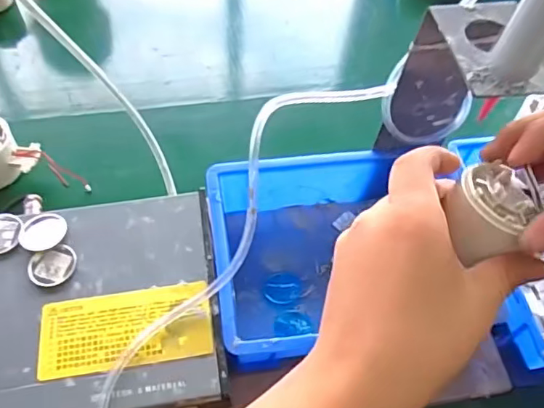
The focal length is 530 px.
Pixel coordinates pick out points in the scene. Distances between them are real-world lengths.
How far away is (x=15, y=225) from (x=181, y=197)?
11.8 cm

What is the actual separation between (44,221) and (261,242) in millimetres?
170

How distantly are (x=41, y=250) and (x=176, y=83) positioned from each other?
0.879ft

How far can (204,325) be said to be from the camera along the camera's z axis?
1.129 feet

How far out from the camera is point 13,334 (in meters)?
0.339

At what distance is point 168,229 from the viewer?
384 mm

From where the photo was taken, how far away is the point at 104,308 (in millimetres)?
350

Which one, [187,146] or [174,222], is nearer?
[174,222]

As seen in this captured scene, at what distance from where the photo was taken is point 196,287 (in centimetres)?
35.7

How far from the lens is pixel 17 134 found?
1.548ft

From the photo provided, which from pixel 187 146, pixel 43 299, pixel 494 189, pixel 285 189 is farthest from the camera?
pixel 187 146

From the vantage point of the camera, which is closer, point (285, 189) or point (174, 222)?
point (174, 222)

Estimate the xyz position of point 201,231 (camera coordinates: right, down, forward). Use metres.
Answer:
(-0.051, 0.020, 0.383)

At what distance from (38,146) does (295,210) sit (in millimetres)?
238

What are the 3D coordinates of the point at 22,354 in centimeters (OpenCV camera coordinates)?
(-15.7, 9.5, 33.3)

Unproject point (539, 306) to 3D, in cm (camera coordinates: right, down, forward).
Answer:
(22.1, 8.5, 43.5)

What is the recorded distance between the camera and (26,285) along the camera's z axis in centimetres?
35.7

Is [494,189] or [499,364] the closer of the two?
[494,189]

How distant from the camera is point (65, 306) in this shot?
351 mm

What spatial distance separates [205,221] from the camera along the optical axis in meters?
0.387

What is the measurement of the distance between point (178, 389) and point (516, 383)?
0.253 metres

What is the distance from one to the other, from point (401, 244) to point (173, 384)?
167mm

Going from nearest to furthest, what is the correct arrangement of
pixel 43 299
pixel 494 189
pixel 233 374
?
pixel 494 189
pixel 43 299
pixel 233 374
